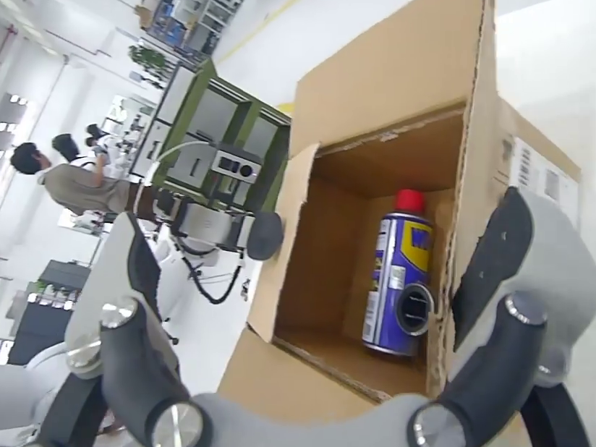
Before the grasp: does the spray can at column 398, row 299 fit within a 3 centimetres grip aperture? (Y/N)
N
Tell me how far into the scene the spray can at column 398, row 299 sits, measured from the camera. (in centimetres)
That's 38.8 centimetres.
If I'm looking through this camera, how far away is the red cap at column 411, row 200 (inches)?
Estimated at 17.2 inches.
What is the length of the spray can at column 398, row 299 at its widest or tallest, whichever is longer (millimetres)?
Best guess, 194 millimetres.
